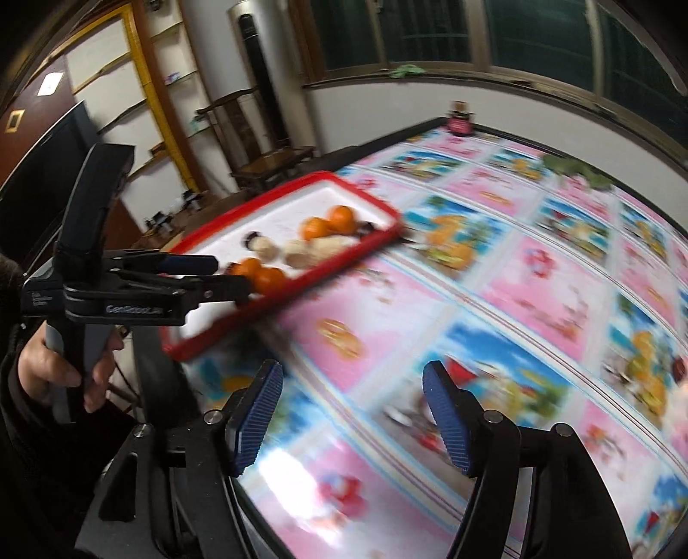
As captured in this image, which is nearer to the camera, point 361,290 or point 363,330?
point 363,330

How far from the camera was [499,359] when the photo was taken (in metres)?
0.189

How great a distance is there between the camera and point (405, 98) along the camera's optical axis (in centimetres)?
122.4

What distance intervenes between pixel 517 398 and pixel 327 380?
155 mm

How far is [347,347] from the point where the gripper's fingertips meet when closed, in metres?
0.097

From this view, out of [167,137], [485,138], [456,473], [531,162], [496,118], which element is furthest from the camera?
[167,137]

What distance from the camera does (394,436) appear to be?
0.557 ft

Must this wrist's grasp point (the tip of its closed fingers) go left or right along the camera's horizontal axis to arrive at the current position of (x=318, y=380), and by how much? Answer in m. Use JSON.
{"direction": "left", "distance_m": 0.028}

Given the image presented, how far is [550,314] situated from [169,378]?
0.395 meters

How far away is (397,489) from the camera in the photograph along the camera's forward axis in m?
0.144

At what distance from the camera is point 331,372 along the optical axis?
0.698ft

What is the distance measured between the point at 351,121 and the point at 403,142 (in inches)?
56.70

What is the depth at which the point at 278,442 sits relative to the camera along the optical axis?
17.8cm

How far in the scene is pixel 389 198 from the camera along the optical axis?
370 mm

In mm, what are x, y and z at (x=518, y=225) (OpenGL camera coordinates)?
(218, 92, -286)

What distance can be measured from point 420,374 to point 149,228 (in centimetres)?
213.8

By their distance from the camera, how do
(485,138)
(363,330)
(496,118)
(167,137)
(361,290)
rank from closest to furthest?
(363,330)
(361,290)
(485,138)
(496,118)
(167,137)

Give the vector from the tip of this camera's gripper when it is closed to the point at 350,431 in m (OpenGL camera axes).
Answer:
(-0.002, -0.063, -0.048)

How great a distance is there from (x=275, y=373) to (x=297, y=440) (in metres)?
0.104

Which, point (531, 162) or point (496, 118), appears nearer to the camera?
point (531, 162)

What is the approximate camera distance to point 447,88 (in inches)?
39.61

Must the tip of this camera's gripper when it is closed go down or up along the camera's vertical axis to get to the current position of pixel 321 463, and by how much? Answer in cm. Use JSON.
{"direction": "down", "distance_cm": 8.5}

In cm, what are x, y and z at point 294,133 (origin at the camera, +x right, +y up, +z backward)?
(-43.4, 124.9, -173.1)

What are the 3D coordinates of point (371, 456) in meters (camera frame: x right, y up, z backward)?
(0.014, -0.114, -0.163)

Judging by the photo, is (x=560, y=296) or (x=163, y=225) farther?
(x=163, y=225)

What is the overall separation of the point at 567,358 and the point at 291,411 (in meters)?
0.243

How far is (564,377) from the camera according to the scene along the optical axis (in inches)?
6.38
